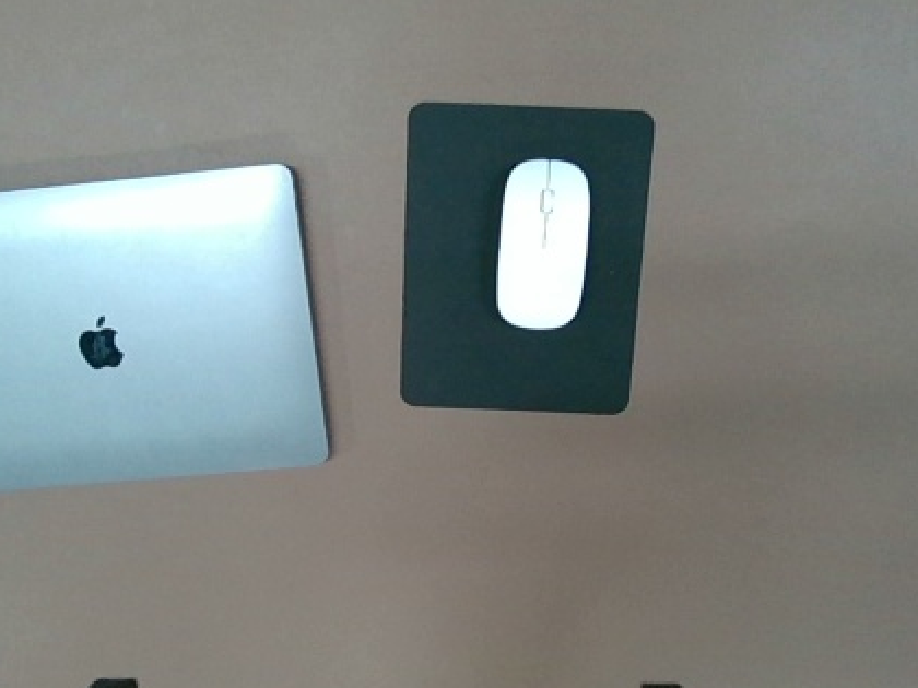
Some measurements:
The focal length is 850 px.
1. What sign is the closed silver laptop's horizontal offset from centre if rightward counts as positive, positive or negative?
negative
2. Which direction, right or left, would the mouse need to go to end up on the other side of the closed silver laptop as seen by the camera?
left
